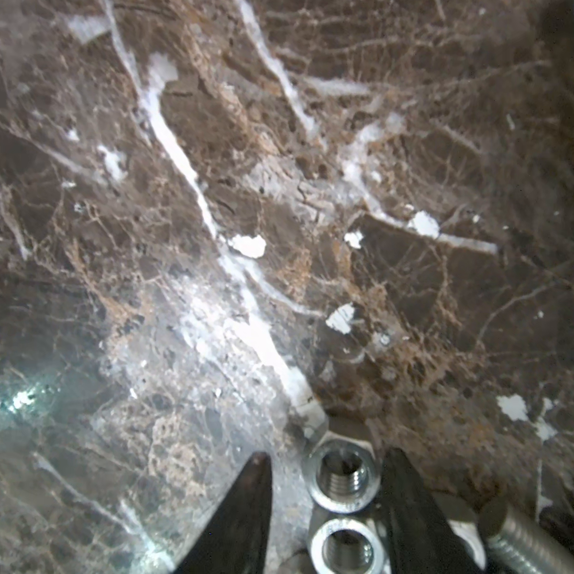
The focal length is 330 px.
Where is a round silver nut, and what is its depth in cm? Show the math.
Location: (338, 467)
Edge pixels: (330, 439), (351, 512)
Span in pixels = sqrt((351 - 330)**2 + (512 - 439)**2) = 76 px
Physical span ~ 2.3 cm
Distance from the camera = focal length * physical span / span in pixels = 330 * 2.3 / 76 = 10.0 cm
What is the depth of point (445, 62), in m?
0.10
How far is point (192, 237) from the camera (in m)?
0.11
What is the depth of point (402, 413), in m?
0.11
